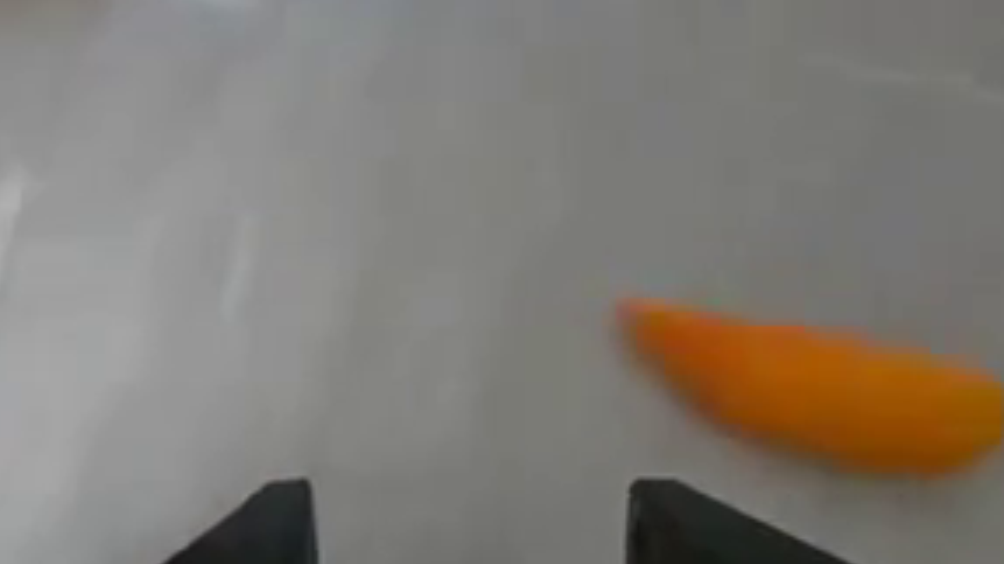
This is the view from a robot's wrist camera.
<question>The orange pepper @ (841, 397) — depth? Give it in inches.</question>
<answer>6.3 inches.</answer>
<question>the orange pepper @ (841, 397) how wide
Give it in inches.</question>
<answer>0.7 inches.</answer>
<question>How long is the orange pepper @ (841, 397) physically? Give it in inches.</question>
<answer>2.1 inches.</answer>
